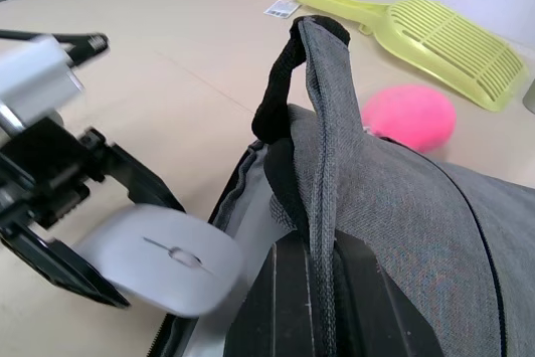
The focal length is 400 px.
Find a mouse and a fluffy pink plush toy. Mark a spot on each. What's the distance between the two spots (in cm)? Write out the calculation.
Mouse: pixel (164, 257), depth ≈ 20.2 cm
Fluffy pink plush toy: pixel (414, 115), depth ≈ 36.8 cm
Offset in the image plane ≈ 21.9 cm
Depth offset = 36.8 − 20.2 = 16.6 cm
Straight-line distance = √(offset in the image plane² + depth offset²) = √(21.9² + 16.6²) = 27.5 cm
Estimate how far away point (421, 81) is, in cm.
47.8
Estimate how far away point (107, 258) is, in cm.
20.2
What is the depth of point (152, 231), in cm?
21.4
